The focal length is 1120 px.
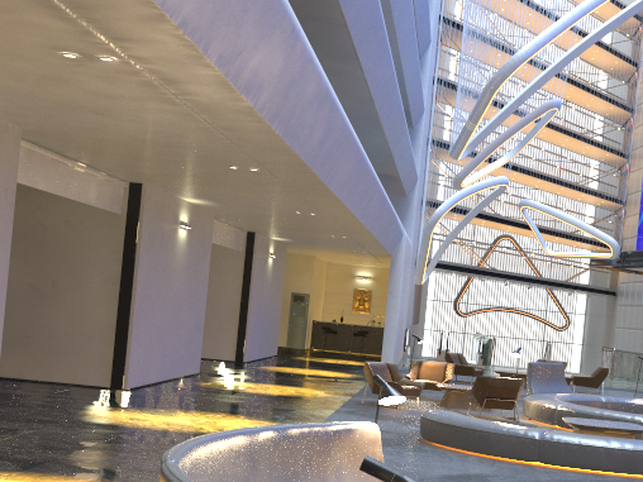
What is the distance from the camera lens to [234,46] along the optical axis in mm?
8975

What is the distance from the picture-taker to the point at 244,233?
29.6m

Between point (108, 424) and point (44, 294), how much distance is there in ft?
18.2

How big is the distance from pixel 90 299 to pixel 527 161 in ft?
123

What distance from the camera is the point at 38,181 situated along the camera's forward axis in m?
15.3

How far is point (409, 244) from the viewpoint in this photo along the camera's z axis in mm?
38787

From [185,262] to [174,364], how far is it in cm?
200

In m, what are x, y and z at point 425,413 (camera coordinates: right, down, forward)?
(1.41, 2.33, 15.04)

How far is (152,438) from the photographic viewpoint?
1314 centimetres

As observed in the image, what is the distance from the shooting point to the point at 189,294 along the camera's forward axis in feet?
74.5

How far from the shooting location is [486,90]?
26895 millimetres

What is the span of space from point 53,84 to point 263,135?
8.28 feet

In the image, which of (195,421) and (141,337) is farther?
(141,337)

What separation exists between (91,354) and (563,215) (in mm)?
25563

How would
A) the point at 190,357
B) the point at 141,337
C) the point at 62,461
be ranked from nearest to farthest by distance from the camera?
the point at 62,461
the point at 141,337
the point at 190,357

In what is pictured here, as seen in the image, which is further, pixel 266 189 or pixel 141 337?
pixel 141 337

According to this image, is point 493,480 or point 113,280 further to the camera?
point 113,280

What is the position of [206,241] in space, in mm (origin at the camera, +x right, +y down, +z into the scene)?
(-2372, 16, 23899)

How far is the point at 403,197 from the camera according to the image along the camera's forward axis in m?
42.0

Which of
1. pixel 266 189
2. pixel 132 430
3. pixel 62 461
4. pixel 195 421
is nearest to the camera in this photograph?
pixel 62 461

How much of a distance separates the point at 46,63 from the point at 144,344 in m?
10.8

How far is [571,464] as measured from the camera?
13.1m

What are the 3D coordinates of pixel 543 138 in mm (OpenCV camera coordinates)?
(11598, -5374, 58270)
